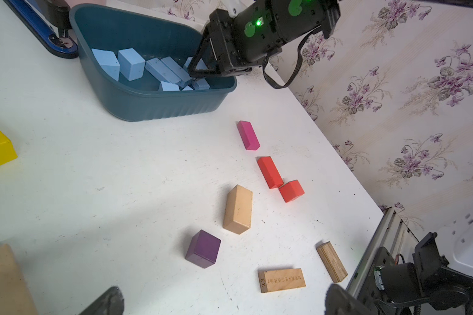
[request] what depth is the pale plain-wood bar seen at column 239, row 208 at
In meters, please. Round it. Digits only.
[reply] 0.29
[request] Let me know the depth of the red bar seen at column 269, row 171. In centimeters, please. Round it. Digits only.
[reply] 39
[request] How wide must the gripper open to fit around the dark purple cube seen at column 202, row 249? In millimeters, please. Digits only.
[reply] 35
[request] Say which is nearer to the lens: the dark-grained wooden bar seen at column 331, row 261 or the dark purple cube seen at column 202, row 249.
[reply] dark purple cube
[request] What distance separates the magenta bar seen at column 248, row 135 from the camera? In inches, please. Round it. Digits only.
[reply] 16
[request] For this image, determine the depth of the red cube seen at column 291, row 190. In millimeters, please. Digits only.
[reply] 382
